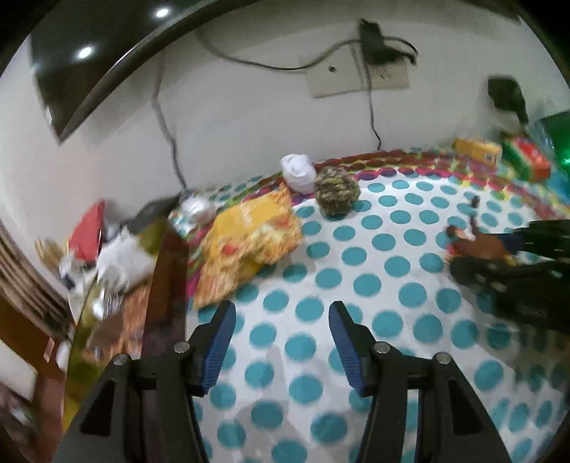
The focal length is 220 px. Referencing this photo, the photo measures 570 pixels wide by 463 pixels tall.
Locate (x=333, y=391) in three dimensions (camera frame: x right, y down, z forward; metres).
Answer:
(0.036, 0.099, 0.123)

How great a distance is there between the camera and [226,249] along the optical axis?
0.208 m

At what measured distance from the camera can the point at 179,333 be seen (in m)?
0.185

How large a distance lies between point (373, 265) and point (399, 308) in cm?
5.0

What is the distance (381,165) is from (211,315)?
314 mm

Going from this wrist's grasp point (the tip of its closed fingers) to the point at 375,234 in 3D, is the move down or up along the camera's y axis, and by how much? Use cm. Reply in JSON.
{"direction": "up", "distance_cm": 4.7}

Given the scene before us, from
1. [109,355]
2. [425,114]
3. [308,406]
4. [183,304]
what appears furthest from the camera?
[425,114]

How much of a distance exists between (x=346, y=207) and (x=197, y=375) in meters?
0.217

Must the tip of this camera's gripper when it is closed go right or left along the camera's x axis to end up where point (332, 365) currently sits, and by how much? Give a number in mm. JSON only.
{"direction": "right", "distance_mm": 37}

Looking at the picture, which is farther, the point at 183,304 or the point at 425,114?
the point at 425,114

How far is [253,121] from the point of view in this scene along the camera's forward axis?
33.3 centimetres

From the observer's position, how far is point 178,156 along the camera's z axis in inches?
15.25

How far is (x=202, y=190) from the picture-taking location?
43.4cm

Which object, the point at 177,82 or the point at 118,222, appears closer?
the point at 177,82

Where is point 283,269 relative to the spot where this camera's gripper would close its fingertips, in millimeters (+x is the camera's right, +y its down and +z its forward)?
(2, -12, 89)

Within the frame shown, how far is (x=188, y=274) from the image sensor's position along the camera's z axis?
25.8 cm

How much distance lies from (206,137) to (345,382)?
422mm

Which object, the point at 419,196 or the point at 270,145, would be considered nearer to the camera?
the point at 419,196

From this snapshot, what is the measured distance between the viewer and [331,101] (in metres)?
0.294

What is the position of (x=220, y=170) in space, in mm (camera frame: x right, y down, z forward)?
(-121, -151, 406)

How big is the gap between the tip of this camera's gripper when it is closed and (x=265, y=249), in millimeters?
73

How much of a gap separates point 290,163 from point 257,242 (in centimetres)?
15.0

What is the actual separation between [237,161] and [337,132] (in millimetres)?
192

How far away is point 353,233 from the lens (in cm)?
22.2

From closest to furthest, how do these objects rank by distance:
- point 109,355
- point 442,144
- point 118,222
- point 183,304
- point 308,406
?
1. point 308,406
2. point 109,355
3. point 183,304
4. point 442,144
5. point 118,222

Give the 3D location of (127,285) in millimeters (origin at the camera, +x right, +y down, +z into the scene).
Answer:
(-172, 44, 197)

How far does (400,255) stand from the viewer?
18.2 centimetres
